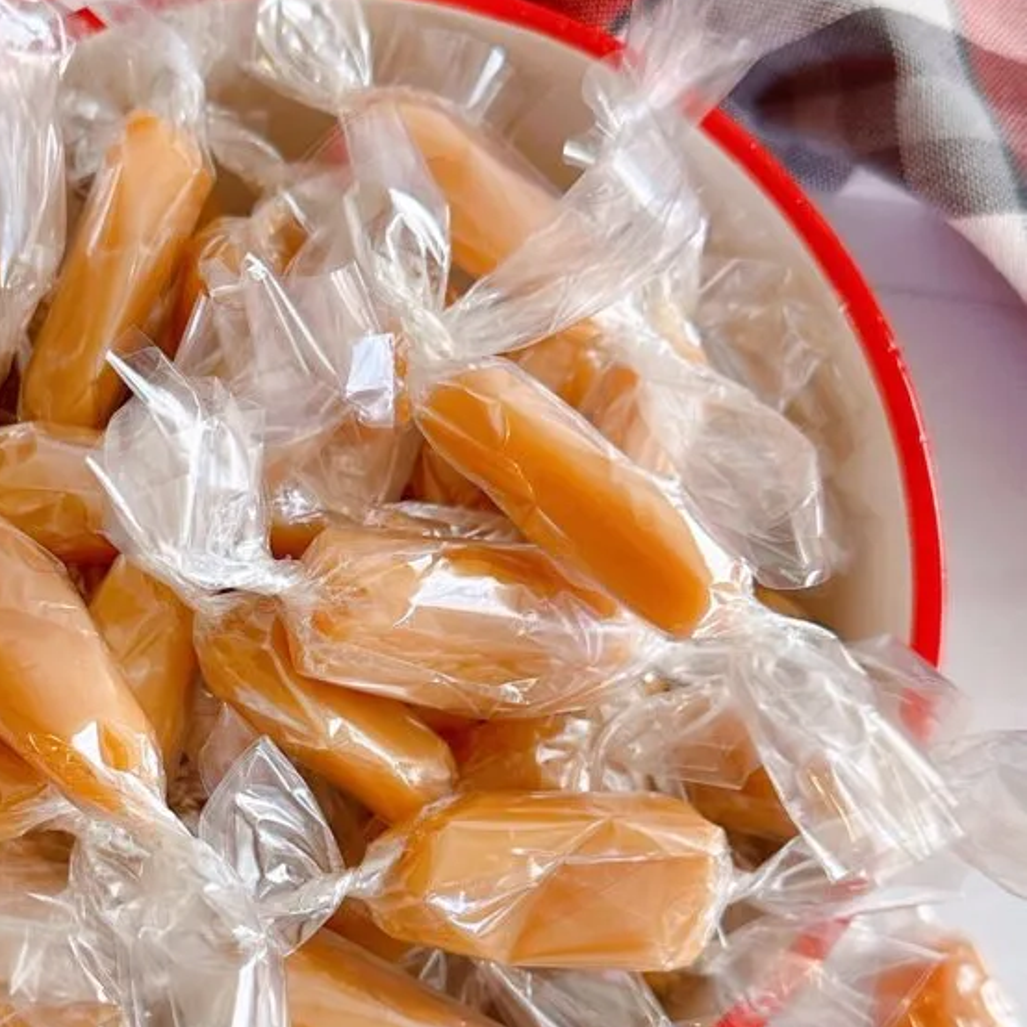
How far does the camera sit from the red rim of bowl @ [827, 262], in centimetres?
33.4
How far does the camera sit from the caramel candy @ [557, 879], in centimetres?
31.3
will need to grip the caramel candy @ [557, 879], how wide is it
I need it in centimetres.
2.0
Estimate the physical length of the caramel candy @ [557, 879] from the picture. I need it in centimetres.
4.2
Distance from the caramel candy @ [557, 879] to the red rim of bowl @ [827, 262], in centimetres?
8.5
